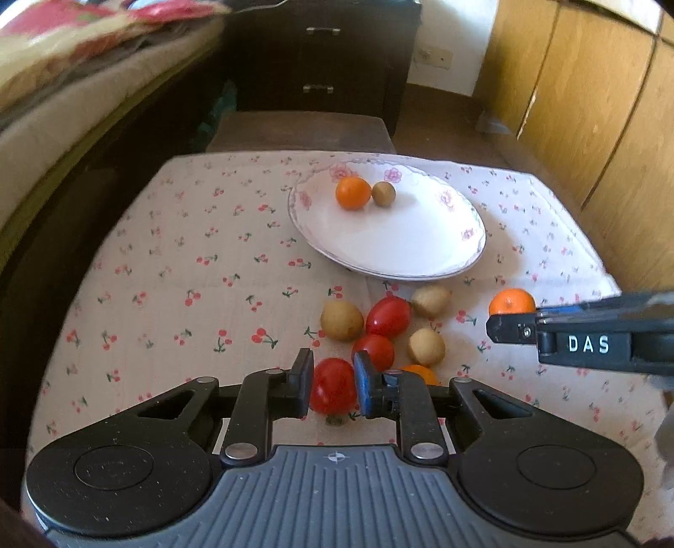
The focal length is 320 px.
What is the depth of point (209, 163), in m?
0.376
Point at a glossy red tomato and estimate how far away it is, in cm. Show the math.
Pixel: (389, 316)
Opposite edges: (369, 312), (410, 321)
Span in the image = sqrt((410 - 369)**2 + (321 - 312)**2) = 42 px
True span ~ 3.1 cm
Depth = focal length * true span / span in the image = 320 * 3.1 / 42 = 23.6 cm
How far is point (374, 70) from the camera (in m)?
0.813
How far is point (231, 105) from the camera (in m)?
0.809
